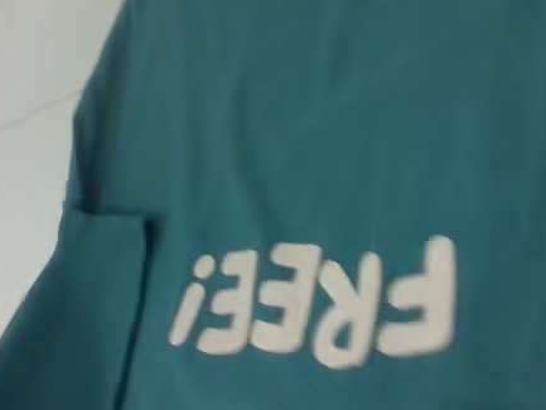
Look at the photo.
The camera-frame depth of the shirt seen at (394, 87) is 0.360 m.
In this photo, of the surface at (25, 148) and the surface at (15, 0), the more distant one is the surface at (15, 0).
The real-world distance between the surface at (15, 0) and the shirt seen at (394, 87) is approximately 0.629 m.
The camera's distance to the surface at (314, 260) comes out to 0.356 m.
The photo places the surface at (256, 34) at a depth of 0.463 m.
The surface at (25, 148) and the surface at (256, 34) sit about 0.311 m from each other.
